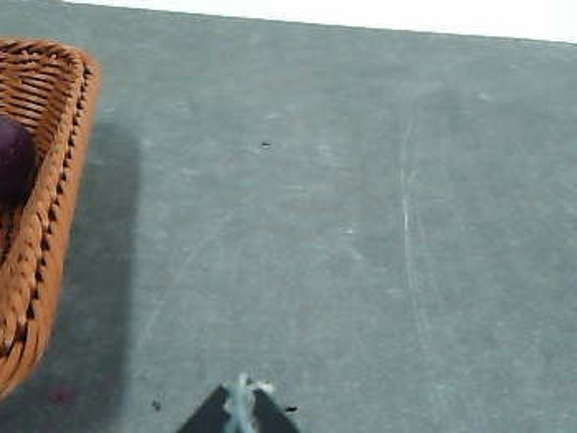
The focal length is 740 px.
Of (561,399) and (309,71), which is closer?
(561,399)

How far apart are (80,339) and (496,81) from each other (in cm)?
47.8

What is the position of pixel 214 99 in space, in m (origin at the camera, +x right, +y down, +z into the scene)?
(-0.055, -0.086, 0.556)

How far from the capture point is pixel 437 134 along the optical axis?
55.2 centimetres

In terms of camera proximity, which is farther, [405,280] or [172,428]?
[405,280]

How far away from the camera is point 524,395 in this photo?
1.056 ft

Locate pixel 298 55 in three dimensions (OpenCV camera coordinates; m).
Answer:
(0.008, -0.141, 0.665)

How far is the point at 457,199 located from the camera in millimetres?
469

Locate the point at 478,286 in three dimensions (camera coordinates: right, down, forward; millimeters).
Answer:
(98, 36, 389)

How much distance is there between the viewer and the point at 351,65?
0.661m

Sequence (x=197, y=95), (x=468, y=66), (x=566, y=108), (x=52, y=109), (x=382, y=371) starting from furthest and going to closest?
1. (x=468, y=66)
2. (x=566, y=108)
3. (x=197, y=95)
4. (x=52, y=109)
5. (x=382, y=371)

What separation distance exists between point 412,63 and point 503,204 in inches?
9.90

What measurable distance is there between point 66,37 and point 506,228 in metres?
0.397

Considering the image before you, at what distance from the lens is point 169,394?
29.2cm

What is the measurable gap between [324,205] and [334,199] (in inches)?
0.48

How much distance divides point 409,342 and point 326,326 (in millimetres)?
38

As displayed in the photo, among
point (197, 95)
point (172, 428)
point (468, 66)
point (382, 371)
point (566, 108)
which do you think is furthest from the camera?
point (468, 66)

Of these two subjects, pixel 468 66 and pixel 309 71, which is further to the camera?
pixel 468 66

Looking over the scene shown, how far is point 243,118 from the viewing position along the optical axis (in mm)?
536

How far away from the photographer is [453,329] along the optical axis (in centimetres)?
35.5

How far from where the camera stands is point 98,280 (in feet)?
1.146

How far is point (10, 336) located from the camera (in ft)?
0.709

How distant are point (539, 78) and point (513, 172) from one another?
0.216 meters
